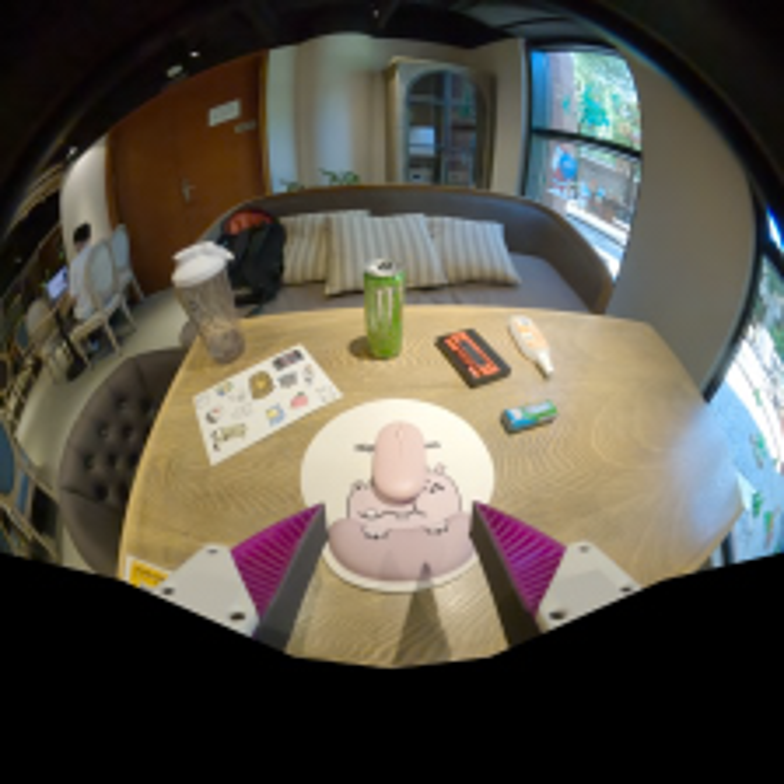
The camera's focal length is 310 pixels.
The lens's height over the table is 0.33 meters.
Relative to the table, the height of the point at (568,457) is 0.00 meters.
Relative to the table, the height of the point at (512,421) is 0.02 meters.
